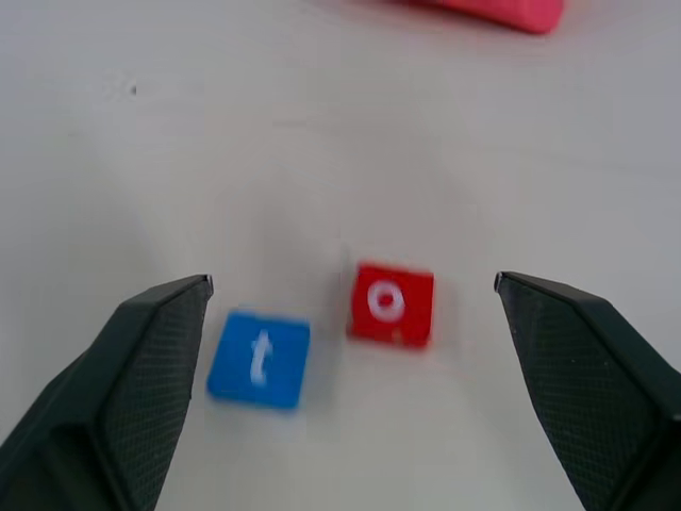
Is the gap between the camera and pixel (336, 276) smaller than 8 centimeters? no
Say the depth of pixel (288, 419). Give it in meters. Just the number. 0.145
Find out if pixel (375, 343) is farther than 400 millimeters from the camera no
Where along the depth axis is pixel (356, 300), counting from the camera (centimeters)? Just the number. 16.8
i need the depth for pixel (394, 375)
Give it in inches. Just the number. 6.0
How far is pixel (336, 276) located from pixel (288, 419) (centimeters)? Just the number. 6.1
